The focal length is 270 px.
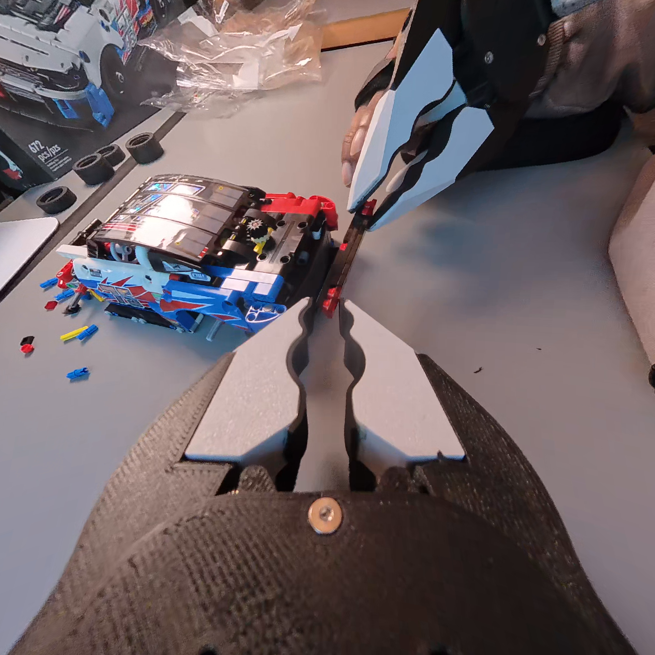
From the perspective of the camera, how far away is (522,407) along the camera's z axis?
14.8cm

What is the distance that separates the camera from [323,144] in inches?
13.22

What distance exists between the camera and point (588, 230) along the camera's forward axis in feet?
0.656

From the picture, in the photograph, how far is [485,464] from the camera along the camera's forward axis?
0.063 metres

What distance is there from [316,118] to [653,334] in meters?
0.416

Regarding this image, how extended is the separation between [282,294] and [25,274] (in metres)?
0.334

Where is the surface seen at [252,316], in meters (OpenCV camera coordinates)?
(-0.046, -0.007, 0.167)

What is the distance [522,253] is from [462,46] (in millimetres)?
132

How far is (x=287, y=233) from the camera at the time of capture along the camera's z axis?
0.184 meters

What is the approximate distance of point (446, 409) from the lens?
0.249 ft

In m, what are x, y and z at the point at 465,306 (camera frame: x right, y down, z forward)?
(0.093, -0.014, 0.186)

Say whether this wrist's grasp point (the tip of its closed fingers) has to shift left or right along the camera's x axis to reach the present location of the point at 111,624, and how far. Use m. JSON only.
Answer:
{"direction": "left", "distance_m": 0.030}

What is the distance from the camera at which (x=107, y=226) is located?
0.612 ft

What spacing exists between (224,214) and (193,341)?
9.7cm

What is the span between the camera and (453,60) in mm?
164

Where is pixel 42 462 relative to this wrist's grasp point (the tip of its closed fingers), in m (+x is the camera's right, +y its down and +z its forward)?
(-0.186, 0.102, 0.027)

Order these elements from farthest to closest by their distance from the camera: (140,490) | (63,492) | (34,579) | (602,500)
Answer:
(63,492) > (34,579) > (602,500) > (140,490)

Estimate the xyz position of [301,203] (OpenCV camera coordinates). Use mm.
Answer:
(-19, -91, 203)

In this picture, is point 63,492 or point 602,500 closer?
point 602,500

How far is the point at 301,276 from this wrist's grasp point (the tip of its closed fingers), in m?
0.038

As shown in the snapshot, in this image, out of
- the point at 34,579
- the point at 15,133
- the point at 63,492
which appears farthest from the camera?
the point at 15,133

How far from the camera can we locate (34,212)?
1.237ft

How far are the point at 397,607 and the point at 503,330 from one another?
17.0cm

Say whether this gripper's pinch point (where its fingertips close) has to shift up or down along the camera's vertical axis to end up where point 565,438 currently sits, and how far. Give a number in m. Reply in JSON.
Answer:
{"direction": "down", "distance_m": 0.070}

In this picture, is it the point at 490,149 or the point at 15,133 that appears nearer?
the point at 490,149

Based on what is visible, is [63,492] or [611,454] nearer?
[611,454]

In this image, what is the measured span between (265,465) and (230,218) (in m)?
0.167
